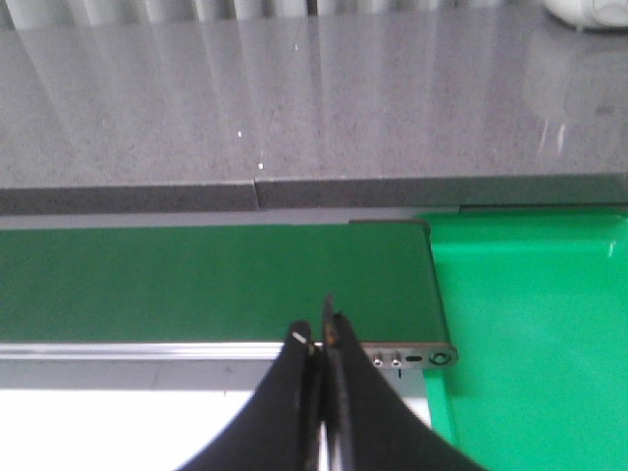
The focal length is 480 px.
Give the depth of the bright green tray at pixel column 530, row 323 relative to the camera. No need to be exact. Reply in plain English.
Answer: It's about 463 mm away.
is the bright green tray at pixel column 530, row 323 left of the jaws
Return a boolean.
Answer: false
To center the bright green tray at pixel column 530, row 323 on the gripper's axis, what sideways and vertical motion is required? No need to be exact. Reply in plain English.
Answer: Move the gripper 204 mm to the right and 180 mm down.
